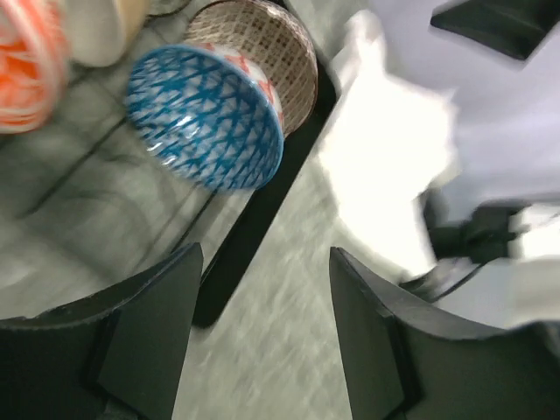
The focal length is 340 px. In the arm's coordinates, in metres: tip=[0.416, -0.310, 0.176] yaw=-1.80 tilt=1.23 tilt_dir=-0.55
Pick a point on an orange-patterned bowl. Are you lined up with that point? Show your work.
Orange-patterned bowl: pixel (33, 45)
Going straight down, the gripper lands at: (136, 266)
Offset right in the picture ≈ -0.090 m
Offset up in the picture ≈ 0.084 m
Picture right, in the arm's axes = (cos(yaw), sin(yaw)) = (cos(-1.80), sin(-1.80)) = (-0.227, -0.974)
Picture up, in the arm's axes = (-sin(yaw), cos(yaw)) = (0.974, -0.227)
Move = offset right * picture right + offset up * picture up = -0.090 * (-0.227, -0.974) + 0.084 * (0.974, -0.227) = (0.102, 0.069) m
Target = tip + move = (0.416, -0.310) + (0.102, 0.069) = (0.518, -0.241) m
Length of the move = sqrt(0.102^2 + 0.069^2) = 0.123 m
Lined up (within 0.02 m)? 0.123 >= 0.02, so no
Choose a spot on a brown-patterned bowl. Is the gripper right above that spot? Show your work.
Brown-patterned bowl: pixel (257, 28)
Going straight down, the gripper lands at: (136, 266)
Offset right in the picture ≈ 0.031 m
Offset up in the picture ≈ 0.167 m
Picture right, in the arm's axes = (cos(yaw), sin(yaw)) = (cos(-1.80), sin(-1.80)) = (-0.227, -0.974)
Picture up, in the arm's axes = (-sin(yaw), cos(yaw)) = (0.974, -0.227)
Move = offset right * picture right + offset up * picture up = 0.031 * (-0.227, -0.974) + 0.167 * (0.974, -0.227) = (0.156, -0.068) m
Target = tip + move = (0.416, -0.310) + (0.156, -0.068) = (0.572, -0.378) m
Length of the move = sqrt(0.156^2 + (-0.068)^2) = 0.170 m
Lined up (within 0.02 m)? 0.170 >= 0.02, so no
